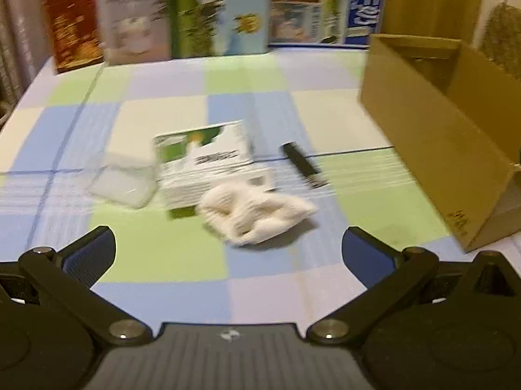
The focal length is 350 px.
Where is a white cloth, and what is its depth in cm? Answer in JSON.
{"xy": [244, 214], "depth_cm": 33.1}
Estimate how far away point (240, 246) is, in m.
0.36
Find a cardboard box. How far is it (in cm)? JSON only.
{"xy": [454, 115], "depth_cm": 33.6}
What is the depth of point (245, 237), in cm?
33.9
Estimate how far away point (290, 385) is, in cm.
4.6
